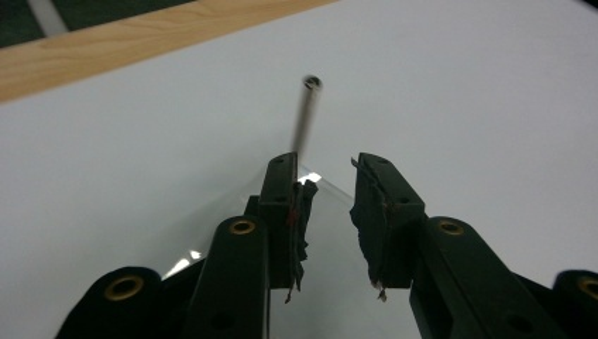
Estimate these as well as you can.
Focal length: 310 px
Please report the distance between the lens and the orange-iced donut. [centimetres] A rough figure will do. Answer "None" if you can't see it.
None
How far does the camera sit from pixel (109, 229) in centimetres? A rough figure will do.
about 13 cm
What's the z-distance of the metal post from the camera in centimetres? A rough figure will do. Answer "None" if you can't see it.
about 19 cm
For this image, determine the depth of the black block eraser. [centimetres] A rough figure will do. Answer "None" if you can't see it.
None
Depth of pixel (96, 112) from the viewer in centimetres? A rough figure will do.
about 17 cm
